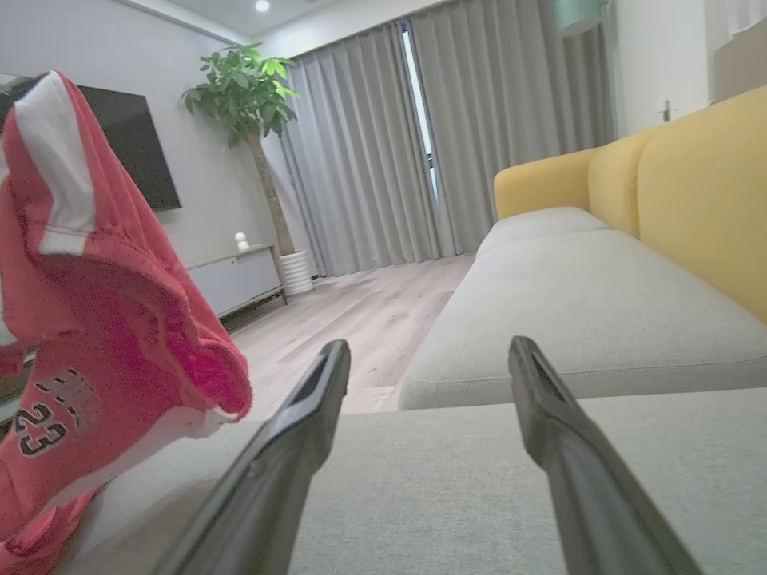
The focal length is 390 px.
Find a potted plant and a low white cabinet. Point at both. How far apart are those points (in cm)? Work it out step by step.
Potted plant: at (243, 88), depth ~ 284.1 cm
Low white cabinet: at (232, 280), depth ~ 257.6 cm
Gap across the image ~ 144.2 cm
Depth gap = 284.1 - 257.6 = 26.5 cm
Straight-line distance = sqrt(gap across the image**2 + depth gap**2) = sqrt(144.2**2 + 26.5**2) = 146.6 cm
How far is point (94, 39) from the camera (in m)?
2.189
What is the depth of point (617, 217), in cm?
159.5
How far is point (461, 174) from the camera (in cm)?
344.8
